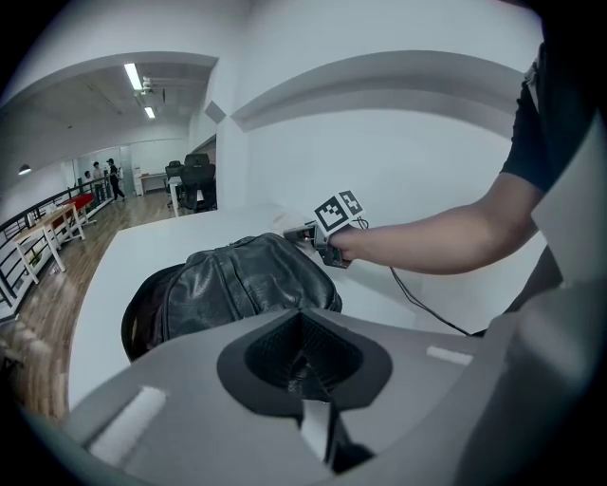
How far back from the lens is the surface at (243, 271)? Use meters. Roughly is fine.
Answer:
0.26 m
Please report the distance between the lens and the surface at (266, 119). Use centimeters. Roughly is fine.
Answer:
90 cm
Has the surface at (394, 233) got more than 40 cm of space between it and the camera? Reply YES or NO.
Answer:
NO
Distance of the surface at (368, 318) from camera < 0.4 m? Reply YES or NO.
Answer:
YES
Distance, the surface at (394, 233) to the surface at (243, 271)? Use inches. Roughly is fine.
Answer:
11 in
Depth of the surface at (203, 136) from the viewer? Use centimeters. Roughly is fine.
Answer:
207 cm
